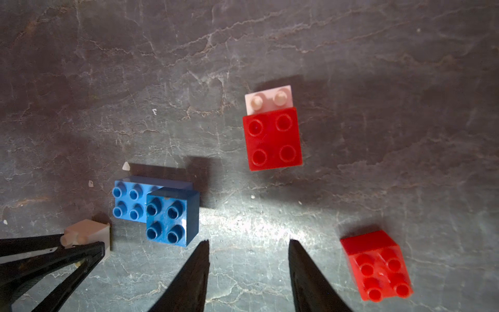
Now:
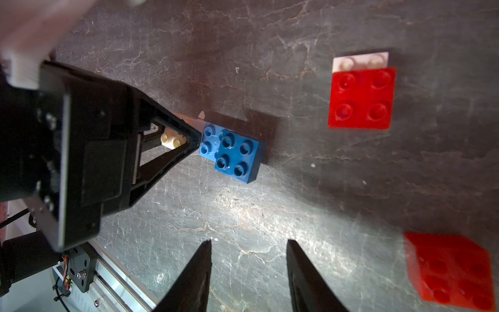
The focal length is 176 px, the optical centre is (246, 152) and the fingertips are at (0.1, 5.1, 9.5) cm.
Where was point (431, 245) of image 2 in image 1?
[360, 246]
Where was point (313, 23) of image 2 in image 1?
[222, 56]
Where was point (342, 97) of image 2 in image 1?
[255, 142]
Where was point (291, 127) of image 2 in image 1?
[224, 163]
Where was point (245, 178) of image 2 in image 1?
[183, 241]
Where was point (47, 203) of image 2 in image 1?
out of view
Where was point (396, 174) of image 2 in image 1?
[323, 189]
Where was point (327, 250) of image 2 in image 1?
[283, 274]
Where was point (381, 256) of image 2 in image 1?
[327, 265]
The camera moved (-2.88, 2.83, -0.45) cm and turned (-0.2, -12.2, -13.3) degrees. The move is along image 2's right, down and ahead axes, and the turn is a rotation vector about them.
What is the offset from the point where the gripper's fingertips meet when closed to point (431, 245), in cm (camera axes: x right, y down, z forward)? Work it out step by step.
In image 1: (360, 246)
Lens distortion: small
Without the rotation = (360, 246) rotated by (0.2, 12.2, 13.3) degrees = (391, 293)
Shift in y = 293 - 245 = 48 px
Pixels from centre = 293 - 152 = 141 px
Depth = (focal length * move down - pixels from centre * move ahead) / shift = (176 * 2.83 - 141 * (-0.45)) / 48 = (498.08 - (-63.45)) / 48 = 561.53 / 48 = 11.7 cm
Right of the camera ~ 12.4 cm
Down from the camera ~ 5.8 cm
Offset = (right, down, depth) - fingertips = (12.4, 5.8, 11.7) - (0.1, 5.1, 9.5) = (12.3, 0.7, 2.2) cm
Would the fingertips close on that exact spot? no
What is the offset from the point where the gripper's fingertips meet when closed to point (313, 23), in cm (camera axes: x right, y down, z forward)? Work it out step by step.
In image 1: (222, 56)
Lens distortion: small
Without the rotation = (222, 56) rotated by (0.2, 12.2, 13.3) degrees = (282, 56)
Shift in y = 56 - 23 = 33 px
Pixels from centre = 56 - 152 = -96 px
Depth = (focal length * move down - pixels from centre * move ahead) / shift = (176 * 2.83 - (-96) * (-0.45)) / 33 = (498.08 - 43.2) / 33 = 454.88 / 33 = 13.8 cm
Right of the camera ~ 5.3 cm
Down from the camera ~ -9.5 cm
Offset = (right, down, depth) - fingertips = (5.3, -9.5, 13.8) - (0.1, 5.1, 9.5) = (5.2, -14.6, 4.3) cm
Would the fingertips close on that exact spot? no
